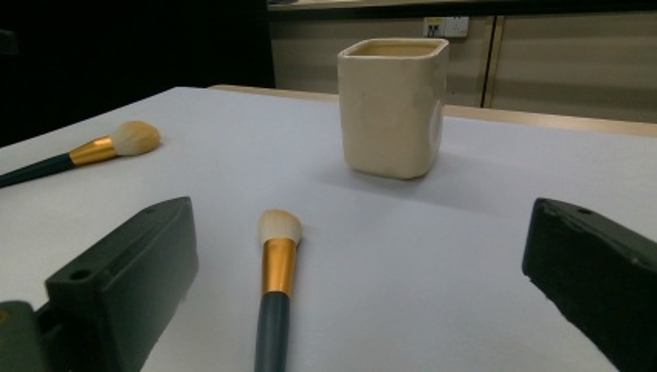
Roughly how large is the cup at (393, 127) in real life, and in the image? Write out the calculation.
Actual size ≈ 13.3 cm
Opposite edges: (393, 39), (393, 177)
Size in the image = 177 - 39 = 138 px
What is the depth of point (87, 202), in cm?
32.3
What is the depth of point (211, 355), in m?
0.177
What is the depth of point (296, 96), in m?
0.623
